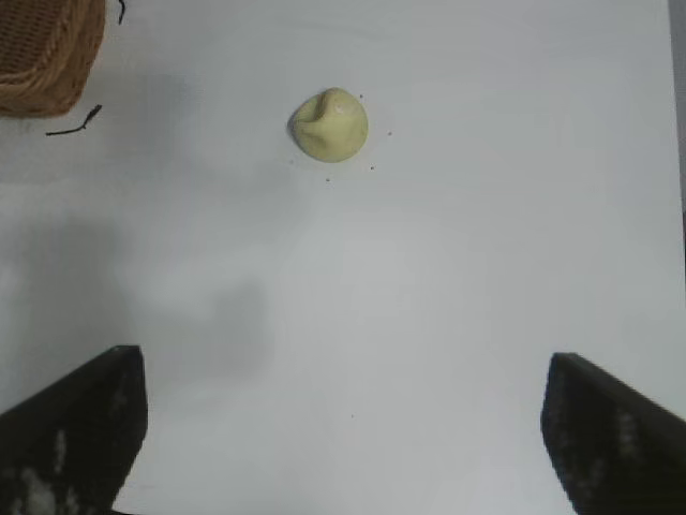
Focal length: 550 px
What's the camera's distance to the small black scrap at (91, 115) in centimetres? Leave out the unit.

45.2

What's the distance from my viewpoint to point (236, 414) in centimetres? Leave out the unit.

37.1

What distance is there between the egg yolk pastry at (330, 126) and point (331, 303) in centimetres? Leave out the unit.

13.3

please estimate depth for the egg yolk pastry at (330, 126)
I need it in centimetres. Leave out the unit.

41.6

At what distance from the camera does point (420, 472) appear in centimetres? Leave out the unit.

36.3

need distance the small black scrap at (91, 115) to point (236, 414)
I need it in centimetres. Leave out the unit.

27.0

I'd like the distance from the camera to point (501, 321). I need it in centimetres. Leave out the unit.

40.2

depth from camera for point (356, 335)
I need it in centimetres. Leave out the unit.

39.4

